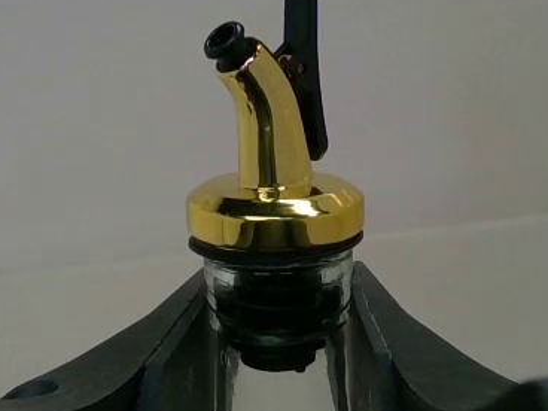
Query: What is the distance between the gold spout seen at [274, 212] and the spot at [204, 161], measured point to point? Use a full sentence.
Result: The distance from the gold spout seen at [274, 212] to the spot at [204, 161] is 0.399 meters.
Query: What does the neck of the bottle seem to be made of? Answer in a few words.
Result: Clear glass or clear plastic
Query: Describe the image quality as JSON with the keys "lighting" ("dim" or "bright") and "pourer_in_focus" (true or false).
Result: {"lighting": "dim", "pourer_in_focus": true}
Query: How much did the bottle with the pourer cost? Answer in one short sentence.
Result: The photo doesn't show what the bottle cost, so I can't tell.
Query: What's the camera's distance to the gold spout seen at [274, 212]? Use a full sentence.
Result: The distance between the lens and the gold spout seen at [274, 212] is 0.105 meters.
